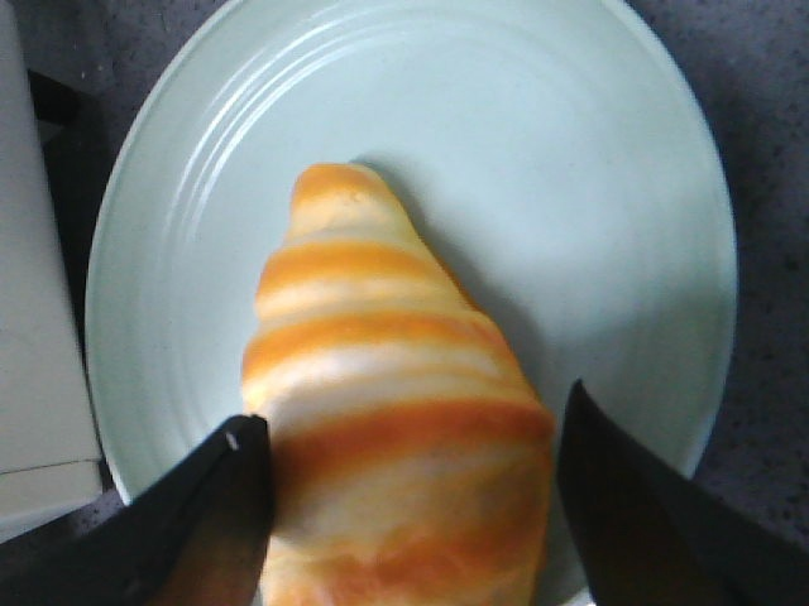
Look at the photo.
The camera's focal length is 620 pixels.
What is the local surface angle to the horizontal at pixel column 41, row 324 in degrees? approximately 88 deg
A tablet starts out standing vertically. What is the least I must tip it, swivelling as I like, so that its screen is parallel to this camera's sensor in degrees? approximately 62 deg
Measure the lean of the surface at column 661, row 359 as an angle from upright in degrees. approximately 51 deg
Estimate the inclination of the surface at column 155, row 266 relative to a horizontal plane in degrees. approximately 44 deg
